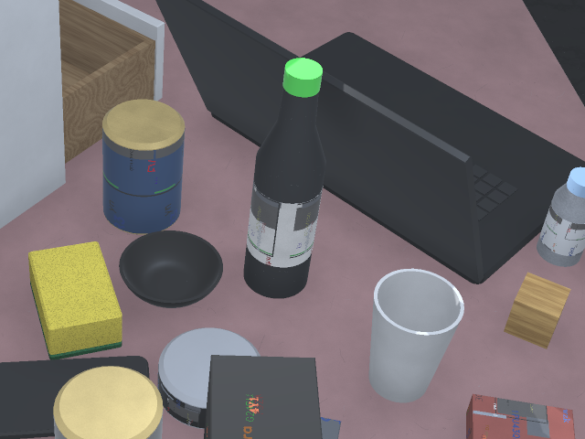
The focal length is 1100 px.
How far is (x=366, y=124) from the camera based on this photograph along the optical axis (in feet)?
2.999

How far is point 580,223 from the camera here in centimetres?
103.4

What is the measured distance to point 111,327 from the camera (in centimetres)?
91.4

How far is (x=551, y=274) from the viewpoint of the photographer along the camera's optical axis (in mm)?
1061

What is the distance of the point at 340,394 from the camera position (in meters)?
0.922

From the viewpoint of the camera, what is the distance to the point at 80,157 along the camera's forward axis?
43.94 inches

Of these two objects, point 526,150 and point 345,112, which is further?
point 526,150

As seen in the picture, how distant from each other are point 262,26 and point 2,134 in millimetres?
462

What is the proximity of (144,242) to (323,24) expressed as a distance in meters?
0.476

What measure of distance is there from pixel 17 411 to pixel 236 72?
0.371 m

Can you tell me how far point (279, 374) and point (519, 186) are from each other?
21.22 inches

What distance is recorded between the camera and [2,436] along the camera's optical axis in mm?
849

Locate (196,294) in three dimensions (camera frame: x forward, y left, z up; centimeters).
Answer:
(98.4, 8.6, -6.7)

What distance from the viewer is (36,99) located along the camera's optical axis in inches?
38.74

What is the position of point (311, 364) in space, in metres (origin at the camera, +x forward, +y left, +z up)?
(0.687, -0.012, -0.091)

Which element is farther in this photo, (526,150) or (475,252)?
(526,150)

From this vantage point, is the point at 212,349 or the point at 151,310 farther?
the point at 151,310
